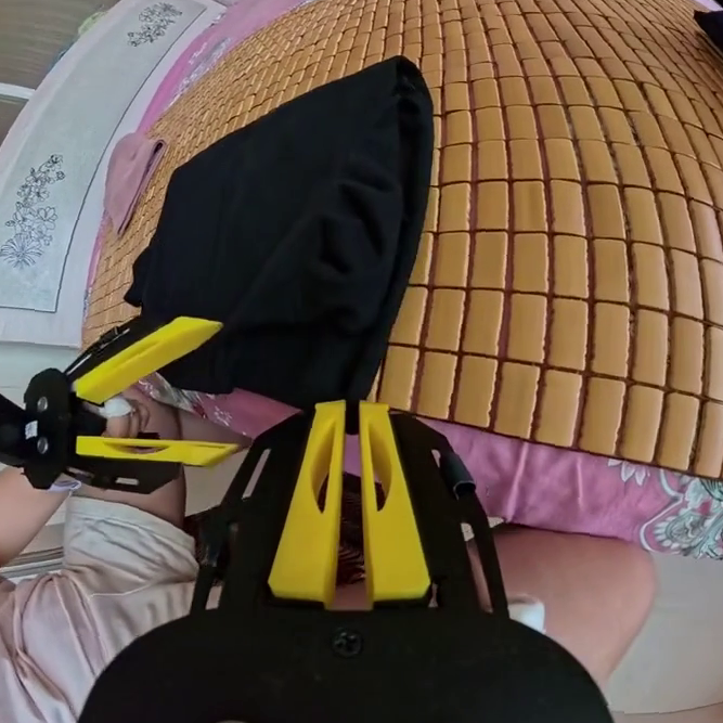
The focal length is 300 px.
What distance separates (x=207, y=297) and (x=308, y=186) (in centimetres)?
13.8

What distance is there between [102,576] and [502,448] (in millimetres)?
404

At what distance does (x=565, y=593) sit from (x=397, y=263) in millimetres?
220

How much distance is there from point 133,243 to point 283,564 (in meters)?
0.706

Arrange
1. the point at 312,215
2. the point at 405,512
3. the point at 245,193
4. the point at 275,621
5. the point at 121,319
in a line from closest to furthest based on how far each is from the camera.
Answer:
the point at 275,621
the point at 405,512
the point at 312,215
the point at 245,193
the point at 121,319

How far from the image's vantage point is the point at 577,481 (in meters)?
0.132

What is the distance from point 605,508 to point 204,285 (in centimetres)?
36.3

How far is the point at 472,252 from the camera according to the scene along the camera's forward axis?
17.3cm

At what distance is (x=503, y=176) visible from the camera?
0.168 meters

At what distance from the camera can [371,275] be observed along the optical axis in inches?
6.74

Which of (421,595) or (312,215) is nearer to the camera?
(421,595)

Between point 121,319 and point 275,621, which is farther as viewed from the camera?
point 121,319

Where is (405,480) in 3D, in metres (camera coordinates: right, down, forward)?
(0.013, 0.033, 0.080)

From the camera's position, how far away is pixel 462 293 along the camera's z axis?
6.77 inches

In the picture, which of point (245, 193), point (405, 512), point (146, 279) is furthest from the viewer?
point (146, 279)

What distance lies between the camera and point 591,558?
0.126 metres

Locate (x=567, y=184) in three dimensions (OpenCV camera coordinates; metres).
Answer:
(0.125, -0.111, 0.146)

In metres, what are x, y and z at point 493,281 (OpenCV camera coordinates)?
(0.075, -0.047, 0.164)

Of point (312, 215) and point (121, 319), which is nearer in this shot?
point (312, 215)

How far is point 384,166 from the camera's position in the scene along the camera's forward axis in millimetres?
184

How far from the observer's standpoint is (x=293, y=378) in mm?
211

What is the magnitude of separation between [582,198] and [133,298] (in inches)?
18.85

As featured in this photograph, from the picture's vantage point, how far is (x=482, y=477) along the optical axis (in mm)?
163
